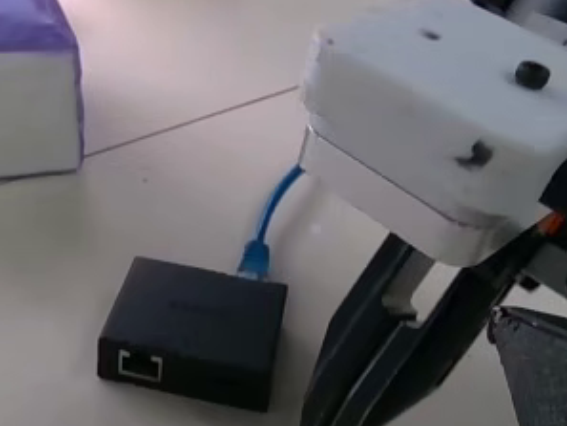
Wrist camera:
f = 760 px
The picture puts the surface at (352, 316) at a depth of 196 mm.
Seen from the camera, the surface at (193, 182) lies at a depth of 318 mm.
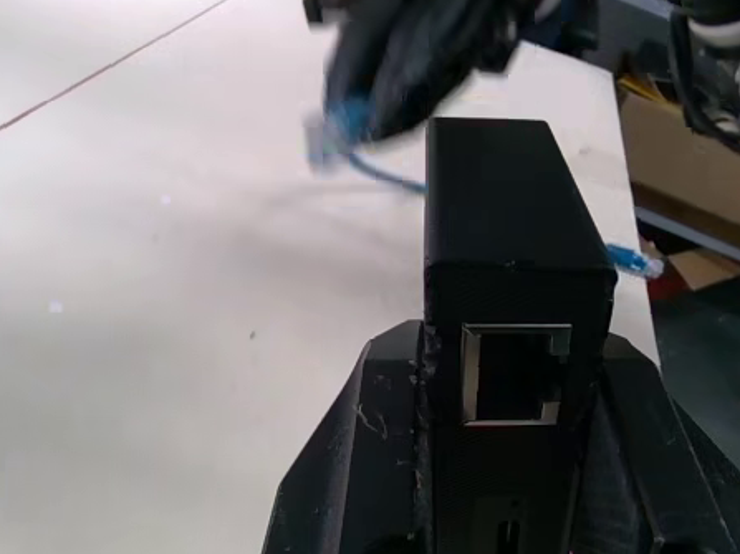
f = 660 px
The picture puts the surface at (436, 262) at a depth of 71 mm.
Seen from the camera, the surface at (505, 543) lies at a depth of 83 mm.
